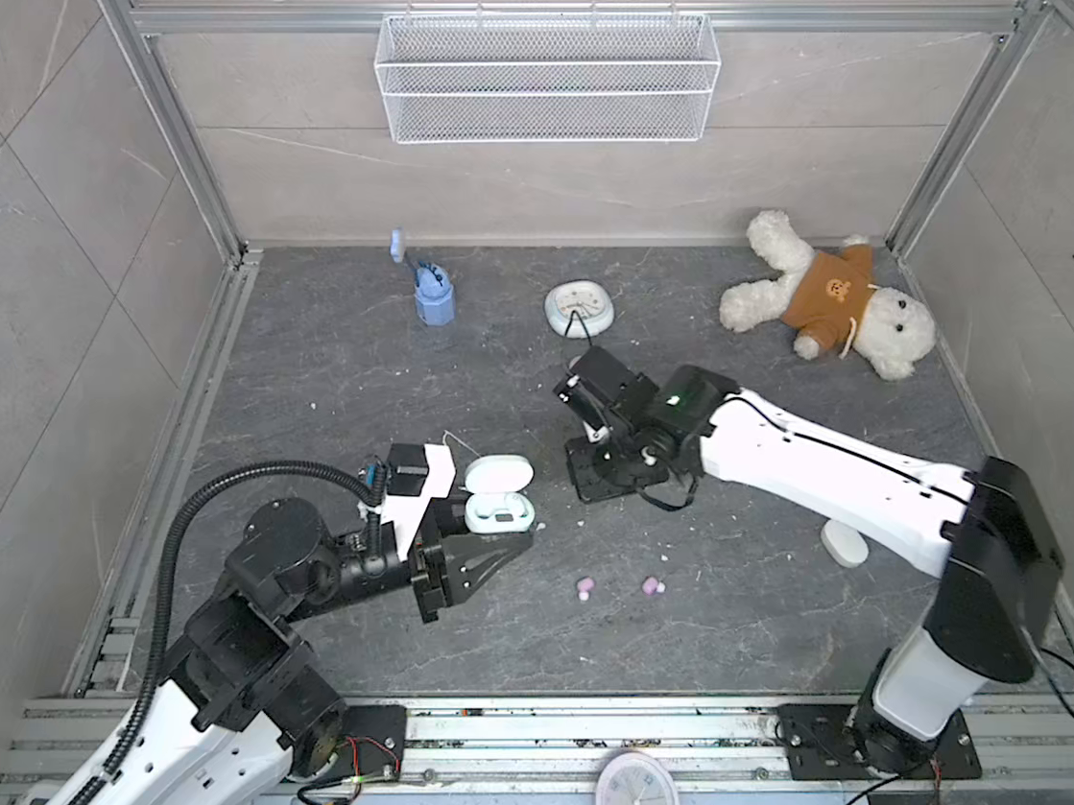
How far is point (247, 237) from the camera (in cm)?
125.9
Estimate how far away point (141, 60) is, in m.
0.958
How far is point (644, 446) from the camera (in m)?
0.580
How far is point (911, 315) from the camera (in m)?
1.021
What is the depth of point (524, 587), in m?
0.860
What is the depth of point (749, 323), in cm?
107.2
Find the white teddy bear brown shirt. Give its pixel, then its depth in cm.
(835, 296), 105.7 cm
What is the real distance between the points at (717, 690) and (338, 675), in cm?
42.9
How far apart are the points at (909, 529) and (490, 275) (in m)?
0.823
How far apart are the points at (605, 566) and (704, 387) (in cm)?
39.5
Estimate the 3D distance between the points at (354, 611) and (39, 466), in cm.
39.3
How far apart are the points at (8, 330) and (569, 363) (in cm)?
68.9
